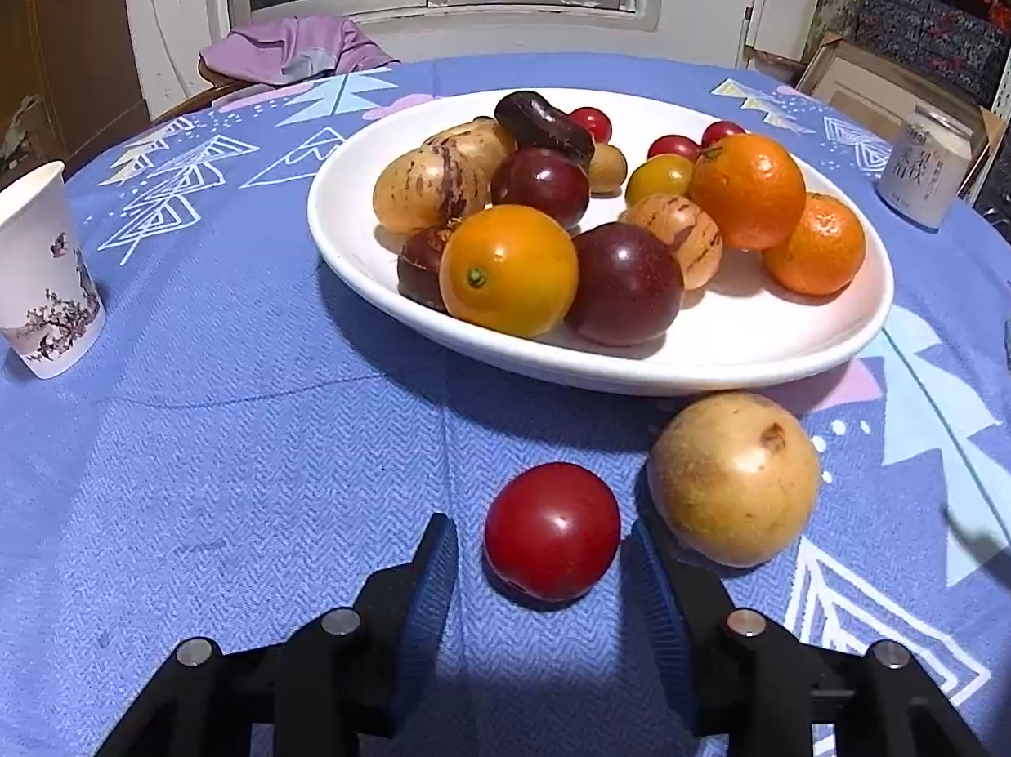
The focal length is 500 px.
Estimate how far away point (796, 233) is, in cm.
17.1
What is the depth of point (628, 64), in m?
0.45
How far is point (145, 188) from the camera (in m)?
0.27
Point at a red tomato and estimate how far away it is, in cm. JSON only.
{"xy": [556, 520], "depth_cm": 10.4}
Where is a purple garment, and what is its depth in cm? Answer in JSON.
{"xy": [293, 48], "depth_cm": 70.8}
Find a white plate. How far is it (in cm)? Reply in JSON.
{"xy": [746, 332], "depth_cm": 17.6}
